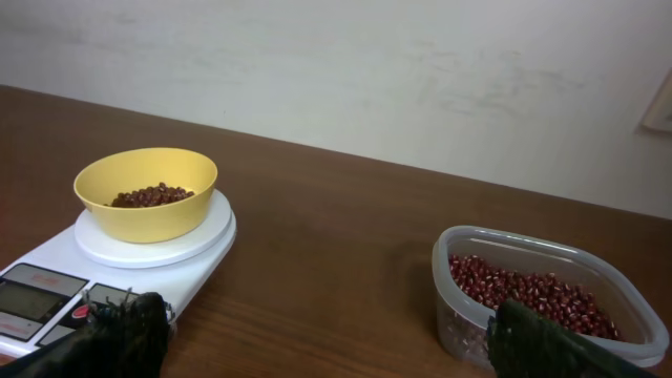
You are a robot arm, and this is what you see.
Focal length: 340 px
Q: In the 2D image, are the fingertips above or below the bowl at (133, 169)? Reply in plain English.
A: The fingertips appear below the bowl at (133, 169) in the 2D image.
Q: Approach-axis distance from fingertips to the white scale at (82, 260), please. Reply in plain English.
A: To be level with the white scale, the gripper must still advance 16.9 cm.
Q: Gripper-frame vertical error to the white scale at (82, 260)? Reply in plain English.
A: For the arm to point straight at the white scale at (82, 260), its up/down shift in the gripper's own frame is 11.0 cm down.
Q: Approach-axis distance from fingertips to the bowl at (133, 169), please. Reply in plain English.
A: To be level with the bowl at (133, 169), the gripper must still advance 26.0 cm.
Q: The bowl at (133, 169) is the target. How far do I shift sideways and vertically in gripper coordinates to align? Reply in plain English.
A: The alignment correction needed for the bowl at (133, 169) in the tool frame is 21.2 cm left and 5.9 cm down.
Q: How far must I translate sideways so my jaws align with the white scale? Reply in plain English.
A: The arm's lateral step to align the jaws with the white scale is 22.1 cm left.
